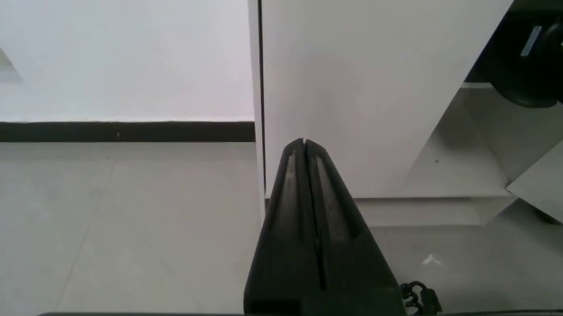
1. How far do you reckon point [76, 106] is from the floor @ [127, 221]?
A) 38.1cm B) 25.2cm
B) 25.2cm
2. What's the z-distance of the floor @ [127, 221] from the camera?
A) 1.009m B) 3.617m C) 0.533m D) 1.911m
C) 0.533m
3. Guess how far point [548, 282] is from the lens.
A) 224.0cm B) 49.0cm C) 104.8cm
B) 49.0cm
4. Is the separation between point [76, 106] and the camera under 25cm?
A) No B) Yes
A) No
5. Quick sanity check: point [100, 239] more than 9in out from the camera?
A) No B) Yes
B) Yes
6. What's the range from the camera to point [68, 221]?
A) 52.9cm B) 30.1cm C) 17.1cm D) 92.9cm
A) 52.9cm
